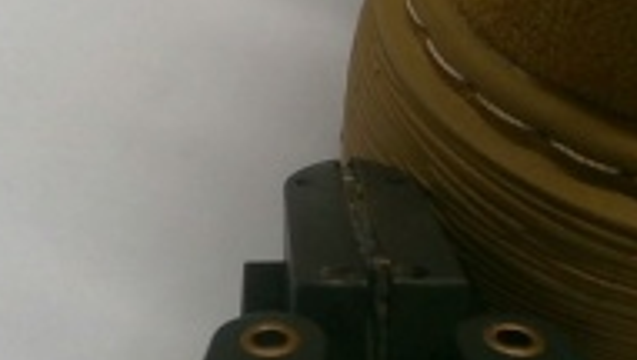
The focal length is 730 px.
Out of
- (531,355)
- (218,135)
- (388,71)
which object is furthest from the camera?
(218,135)

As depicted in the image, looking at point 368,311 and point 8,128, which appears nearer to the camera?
point 368,311

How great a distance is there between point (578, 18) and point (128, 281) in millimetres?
89

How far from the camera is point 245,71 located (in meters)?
0.156

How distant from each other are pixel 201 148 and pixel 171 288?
0.031 metres

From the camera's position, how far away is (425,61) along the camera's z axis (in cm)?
8.4

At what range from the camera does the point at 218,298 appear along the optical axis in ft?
0.416

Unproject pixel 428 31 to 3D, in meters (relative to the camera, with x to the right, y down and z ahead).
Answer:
(0.012, -0.017, 0.082)

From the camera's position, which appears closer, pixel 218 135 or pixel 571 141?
pixel 571 141

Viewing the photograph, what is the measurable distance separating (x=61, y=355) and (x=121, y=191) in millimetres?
33

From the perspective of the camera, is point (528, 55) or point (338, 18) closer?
point (528, 55)

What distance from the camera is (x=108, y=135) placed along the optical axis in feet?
0.480

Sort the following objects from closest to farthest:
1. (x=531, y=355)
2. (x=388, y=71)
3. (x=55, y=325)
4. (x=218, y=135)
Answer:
(x=531, y=355), (x=388, y=71), (x=55, y=325), (x=218, y=135)

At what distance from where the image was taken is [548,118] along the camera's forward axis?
0.246 feet

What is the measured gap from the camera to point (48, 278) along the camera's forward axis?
0.420 ft

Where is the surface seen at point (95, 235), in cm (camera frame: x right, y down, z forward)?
(-4.2, 1.0, 13.3)

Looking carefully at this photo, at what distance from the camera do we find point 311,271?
0.076 meters

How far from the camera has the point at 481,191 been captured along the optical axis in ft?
0.268

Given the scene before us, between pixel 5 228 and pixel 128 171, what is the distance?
0.025 metres

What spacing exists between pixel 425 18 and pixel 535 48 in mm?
14

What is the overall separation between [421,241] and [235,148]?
0.236 ft

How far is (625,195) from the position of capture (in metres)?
0.074

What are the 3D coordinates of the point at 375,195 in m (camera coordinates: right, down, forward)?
(0.007, 0.002, 0.090)
